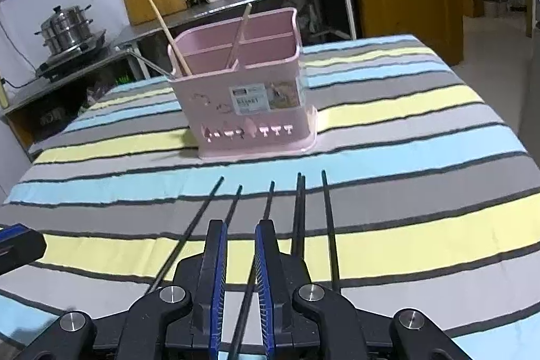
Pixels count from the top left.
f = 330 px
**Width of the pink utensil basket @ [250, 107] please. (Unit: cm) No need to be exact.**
approximately 14 centimetres

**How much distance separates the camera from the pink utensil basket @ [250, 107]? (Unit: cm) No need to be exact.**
approximately 35 centimetres

